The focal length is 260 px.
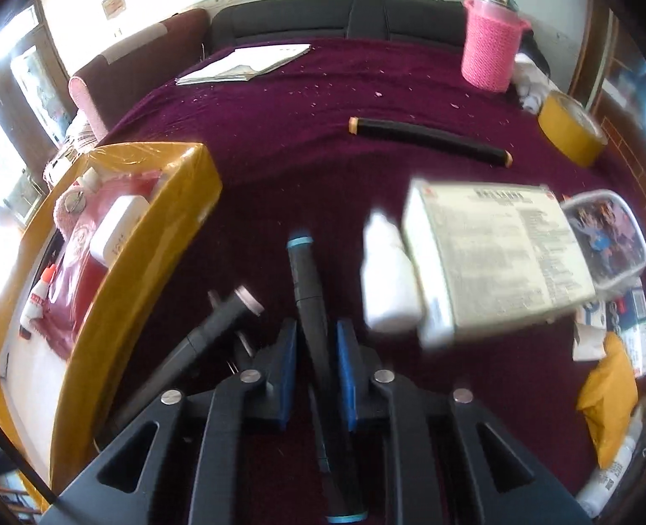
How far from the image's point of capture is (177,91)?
0.32 metres

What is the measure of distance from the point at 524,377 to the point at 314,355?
0.12 metres

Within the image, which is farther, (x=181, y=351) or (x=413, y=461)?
(x=181, y=351)

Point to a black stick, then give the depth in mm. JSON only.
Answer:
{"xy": [429, 139], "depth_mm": 195}

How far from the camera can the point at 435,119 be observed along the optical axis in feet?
0.72

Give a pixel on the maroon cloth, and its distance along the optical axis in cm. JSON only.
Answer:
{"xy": [285, 111], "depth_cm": 23.8}

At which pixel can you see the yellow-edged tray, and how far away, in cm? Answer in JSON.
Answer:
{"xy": [130, 254], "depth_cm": 12.0}

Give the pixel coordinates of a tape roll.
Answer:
[572,128]

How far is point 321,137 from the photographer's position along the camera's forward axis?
0.683 ft

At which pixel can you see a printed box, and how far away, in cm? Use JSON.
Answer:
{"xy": [497, 259], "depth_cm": 9.8}

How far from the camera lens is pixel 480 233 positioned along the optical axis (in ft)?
0.34

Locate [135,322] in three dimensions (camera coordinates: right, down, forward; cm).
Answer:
(-11.5, 3.7, 12.7)

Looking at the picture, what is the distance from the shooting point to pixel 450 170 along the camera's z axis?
0.596 ft

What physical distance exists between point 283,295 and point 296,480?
0.10 metres

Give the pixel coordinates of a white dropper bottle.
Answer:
[387,276]

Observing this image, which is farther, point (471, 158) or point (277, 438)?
point (471, 158)

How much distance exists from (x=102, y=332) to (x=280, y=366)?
0.11 meters

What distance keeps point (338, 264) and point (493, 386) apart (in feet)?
0.38

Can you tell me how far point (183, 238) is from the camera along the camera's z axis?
0.16 metres

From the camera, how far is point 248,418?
6.4cm

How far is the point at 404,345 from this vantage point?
0.406 ft

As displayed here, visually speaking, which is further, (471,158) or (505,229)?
(471,158)

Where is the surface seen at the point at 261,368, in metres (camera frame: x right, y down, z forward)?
(-0.022, 0.038, 0.086)
